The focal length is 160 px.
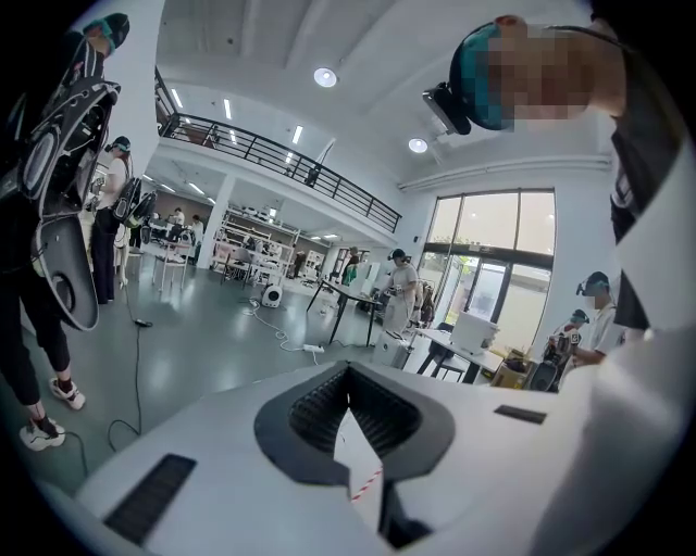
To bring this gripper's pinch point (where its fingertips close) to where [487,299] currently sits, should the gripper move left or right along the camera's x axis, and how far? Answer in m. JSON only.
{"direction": "right", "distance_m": 3.241}

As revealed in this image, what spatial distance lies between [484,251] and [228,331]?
518.6 centimetres

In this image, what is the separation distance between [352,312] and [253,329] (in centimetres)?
306.9

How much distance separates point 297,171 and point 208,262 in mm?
3554

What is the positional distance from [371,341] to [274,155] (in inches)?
219.81

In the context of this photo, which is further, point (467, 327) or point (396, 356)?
point (396, 356)

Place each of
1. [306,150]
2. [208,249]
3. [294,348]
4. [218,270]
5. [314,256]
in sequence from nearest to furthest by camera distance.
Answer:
[294,348], [208,249], [218,270], [306,150], [314,256]

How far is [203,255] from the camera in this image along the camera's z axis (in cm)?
326.4

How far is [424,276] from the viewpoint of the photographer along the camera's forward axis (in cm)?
467.7

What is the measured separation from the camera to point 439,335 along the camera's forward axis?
53.98 inches

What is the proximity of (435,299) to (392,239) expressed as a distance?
2.47m

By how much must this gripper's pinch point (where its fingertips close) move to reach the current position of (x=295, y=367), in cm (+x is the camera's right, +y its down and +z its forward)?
(-52.6, 83.0, 137.5)

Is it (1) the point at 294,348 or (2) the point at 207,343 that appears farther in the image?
(1) the point at 294,348

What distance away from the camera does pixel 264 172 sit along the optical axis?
341.7cm

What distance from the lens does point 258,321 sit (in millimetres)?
2125

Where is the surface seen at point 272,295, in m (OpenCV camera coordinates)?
(-1.318, 0.291, 2.738)

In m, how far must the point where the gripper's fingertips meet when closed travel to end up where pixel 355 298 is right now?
2.09

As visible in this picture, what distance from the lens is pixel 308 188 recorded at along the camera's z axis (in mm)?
3957

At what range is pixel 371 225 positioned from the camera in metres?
4.98

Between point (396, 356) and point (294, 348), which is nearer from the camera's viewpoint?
point (396, 356)

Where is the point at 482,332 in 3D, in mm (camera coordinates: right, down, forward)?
(1009, 400, 992)

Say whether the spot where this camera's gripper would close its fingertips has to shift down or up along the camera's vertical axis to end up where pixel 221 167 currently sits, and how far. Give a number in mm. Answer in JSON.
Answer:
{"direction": "up", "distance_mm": 2822}

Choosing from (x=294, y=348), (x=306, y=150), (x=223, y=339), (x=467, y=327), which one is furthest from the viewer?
(x=306, y=150)

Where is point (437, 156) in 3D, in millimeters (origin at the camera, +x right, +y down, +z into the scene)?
(2653, -3610, 3789)

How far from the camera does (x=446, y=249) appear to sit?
419.3cm

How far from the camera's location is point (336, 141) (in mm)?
4650

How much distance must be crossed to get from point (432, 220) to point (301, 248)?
6.39 metres
